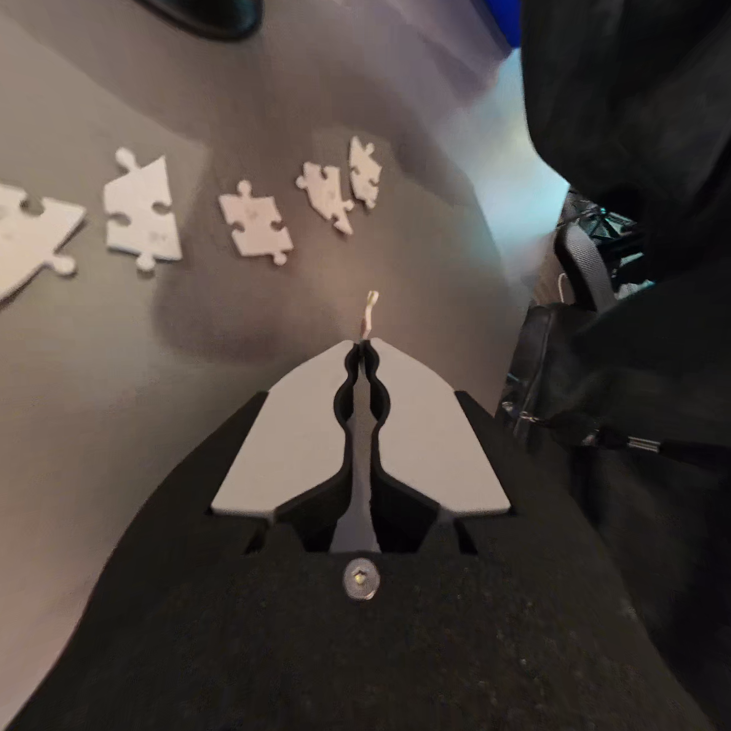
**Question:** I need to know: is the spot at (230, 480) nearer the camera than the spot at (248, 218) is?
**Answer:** Yes

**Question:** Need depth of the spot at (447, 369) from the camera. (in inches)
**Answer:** About 9.0 inches from the camera.

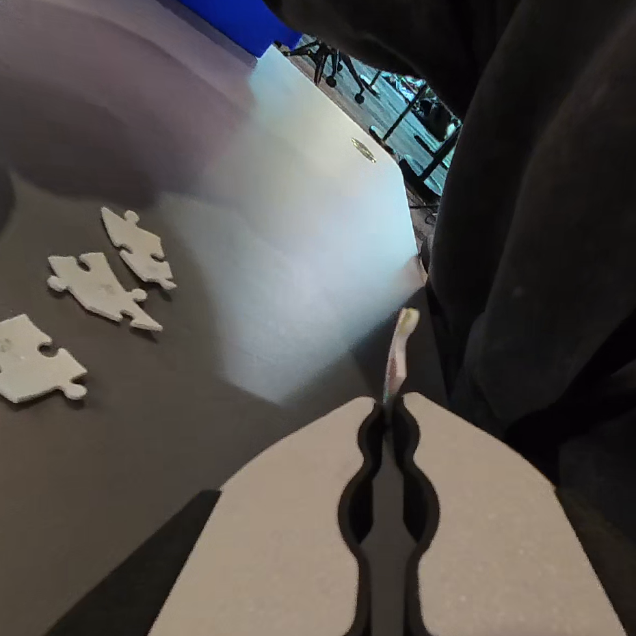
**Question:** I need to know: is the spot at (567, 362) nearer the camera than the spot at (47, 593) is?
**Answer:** No

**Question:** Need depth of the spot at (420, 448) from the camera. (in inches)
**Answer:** About 4.0 inches from the camera.

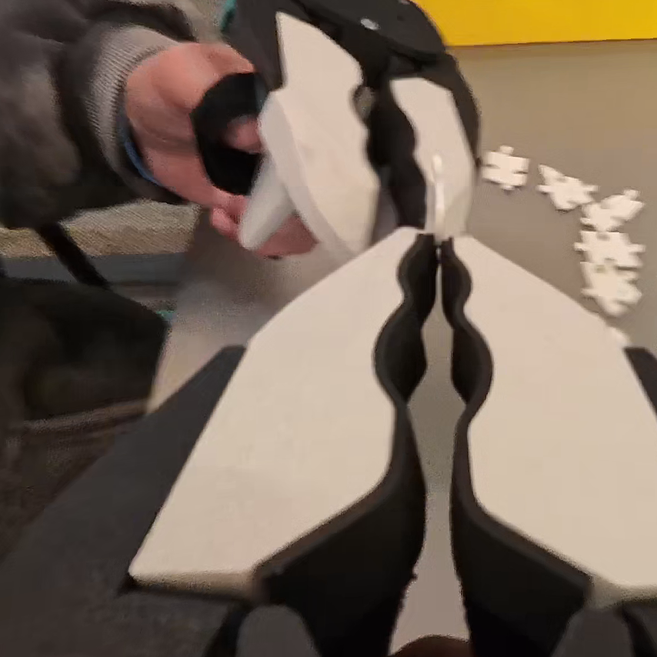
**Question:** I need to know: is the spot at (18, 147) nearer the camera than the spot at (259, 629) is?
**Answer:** No

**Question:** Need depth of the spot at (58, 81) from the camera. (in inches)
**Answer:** About 12.6 inches from the camera.

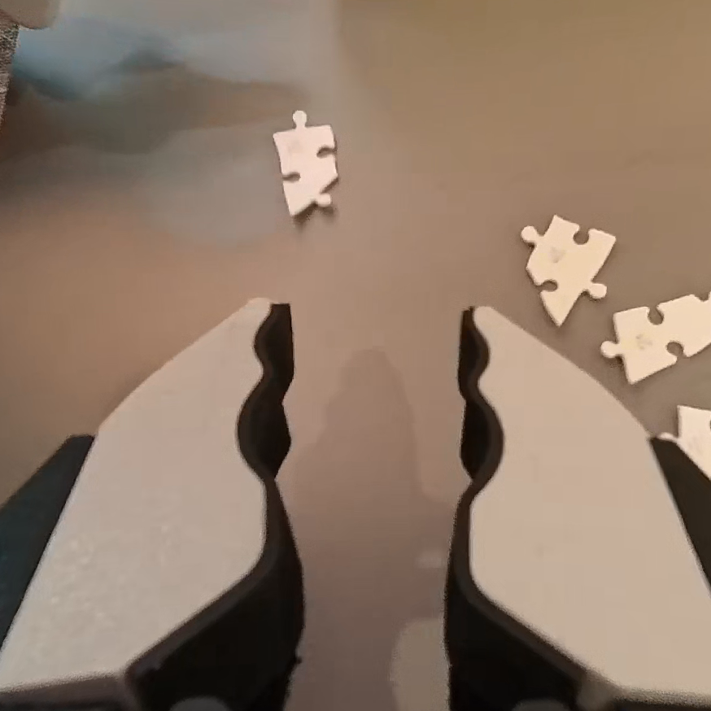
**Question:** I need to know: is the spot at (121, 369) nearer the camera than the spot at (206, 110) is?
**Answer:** Yes

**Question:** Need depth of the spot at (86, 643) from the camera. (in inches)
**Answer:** About 2.6 inches from the camera.

